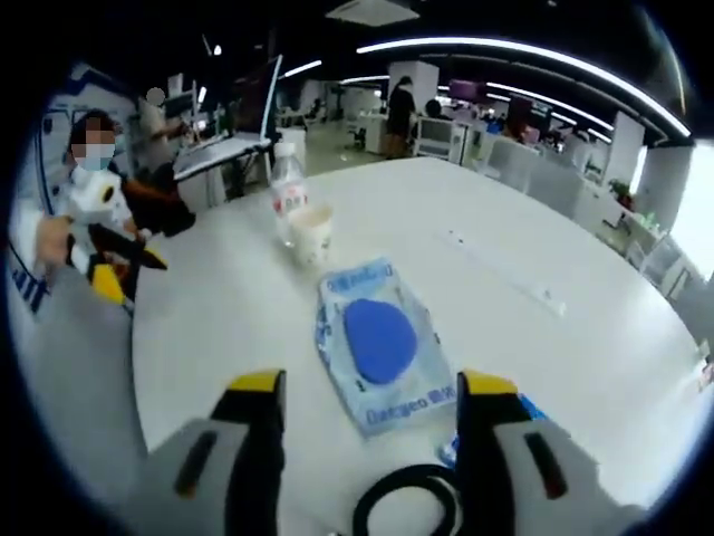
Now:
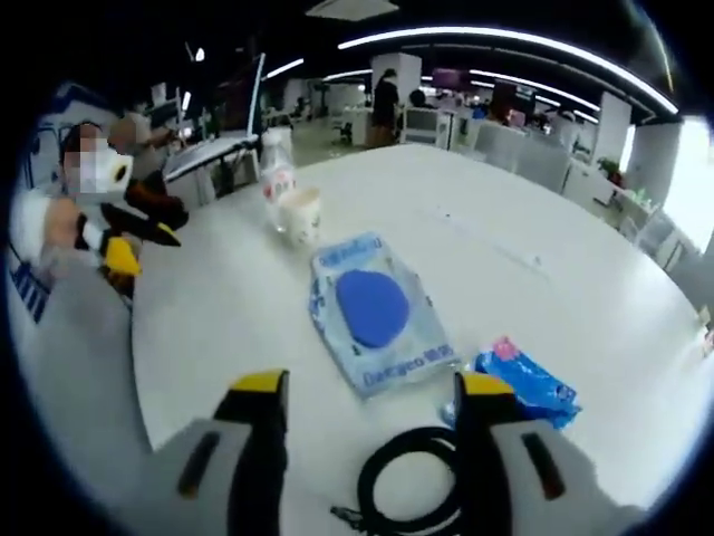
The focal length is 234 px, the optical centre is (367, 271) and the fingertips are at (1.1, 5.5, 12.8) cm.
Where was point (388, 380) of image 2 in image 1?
[392, 420]
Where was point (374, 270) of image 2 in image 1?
[383, 300]
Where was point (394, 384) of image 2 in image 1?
[397, 424]
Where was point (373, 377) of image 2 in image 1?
[376, 416]
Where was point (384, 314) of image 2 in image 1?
[391, 348]
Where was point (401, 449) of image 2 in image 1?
[398, 483]
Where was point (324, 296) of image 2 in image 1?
[330, 324]
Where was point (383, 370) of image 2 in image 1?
[387, 408]
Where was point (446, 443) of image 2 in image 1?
[441, 481]
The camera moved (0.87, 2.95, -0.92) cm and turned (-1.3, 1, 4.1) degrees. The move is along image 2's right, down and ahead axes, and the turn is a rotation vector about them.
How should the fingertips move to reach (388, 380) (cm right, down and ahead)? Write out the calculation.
Same point in image 1: (392, 420)
Lens distortion: too large to triangulate
Depth ≈ 18.4 cm
Right of the camera ≈ 1.8 cm
Down from the camera ≈ 9.3 cm
From the fingertips = (right, down, depth) - fingertips = (1.8, 9.3, 18.4) - (1.1, 5.5, 12.8) = (0.7, 3.8, 5.6) cm
Between the fingers? no
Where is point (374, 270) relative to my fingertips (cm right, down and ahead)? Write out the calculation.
Same point in image 1: (383, 300)
Lens distortion: small
Corrected for the turn = (383, 300) rotated by (1.3, -1, -4.1) degrees = (381, 294)
Disparity in y = 294 - 270 = 24 px
Pixels from centre = 294 - 271 = 23 px
Depth = (focal length * move down - pixels from centre * move ahead) / disparity = (234 * 2.95 - 23 * (-0.92)) / 24 = (690.3 - (-21.16)) / 24 = 711.46 / 24 = 29.6 cm
Right of the camera = (x - centre x) * depth / focal length = (374 - 367) * 29.6 / 234 = 0.9 cm
Down from the camera = (y - centre y) * depth / focal length = (270 - 271) * 29.6 / 234 = -0.1 cm
From the fingertips = (right, down, depth) - fingertips = (0.9, -0.1, 29.6) - (1.1, 5.5, 12.8) = (-0.2, -5.6, 16.8) cm
Between the fingers? no
